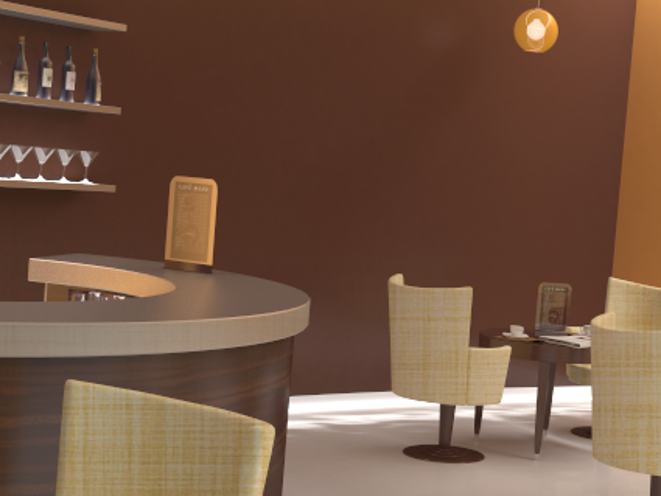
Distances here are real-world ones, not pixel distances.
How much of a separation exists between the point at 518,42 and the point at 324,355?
96.7 inches

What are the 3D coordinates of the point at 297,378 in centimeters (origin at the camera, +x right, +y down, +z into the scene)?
(-21, 85, 908)

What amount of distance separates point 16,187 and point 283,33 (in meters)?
2.11

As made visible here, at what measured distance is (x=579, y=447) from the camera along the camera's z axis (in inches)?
333

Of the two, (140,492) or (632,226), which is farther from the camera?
(632,226)

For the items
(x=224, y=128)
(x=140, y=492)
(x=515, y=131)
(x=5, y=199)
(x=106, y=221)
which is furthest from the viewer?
(x=515, y=131)

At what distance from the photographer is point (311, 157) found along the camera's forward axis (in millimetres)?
8980

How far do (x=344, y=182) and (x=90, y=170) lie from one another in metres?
1.90

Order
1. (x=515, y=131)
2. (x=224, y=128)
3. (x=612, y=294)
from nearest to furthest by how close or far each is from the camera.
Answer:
(x=224, y=128) → (x=612, y=294) → (x=515, y=131)

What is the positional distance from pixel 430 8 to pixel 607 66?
5.35 ft

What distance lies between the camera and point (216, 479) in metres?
3.48

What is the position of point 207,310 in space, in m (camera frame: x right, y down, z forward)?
(-0.41, 0.21, 4.72)

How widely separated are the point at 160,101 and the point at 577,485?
3252mm

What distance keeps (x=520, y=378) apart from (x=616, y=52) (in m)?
2.56

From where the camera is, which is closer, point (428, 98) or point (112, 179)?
point (112, 179)

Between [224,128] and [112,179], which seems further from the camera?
[224,128]

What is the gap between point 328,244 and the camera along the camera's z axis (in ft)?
30.0

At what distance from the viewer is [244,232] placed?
8.72 metres

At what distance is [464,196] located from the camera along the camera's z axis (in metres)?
9.71

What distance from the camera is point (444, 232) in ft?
31.6

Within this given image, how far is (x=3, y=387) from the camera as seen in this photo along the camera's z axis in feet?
13.5

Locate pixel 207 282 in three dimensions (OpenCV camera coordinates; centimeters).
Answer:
(-50, 14, 576)

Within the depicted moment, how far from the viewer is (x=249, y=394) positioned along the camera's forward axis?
15.7 ft
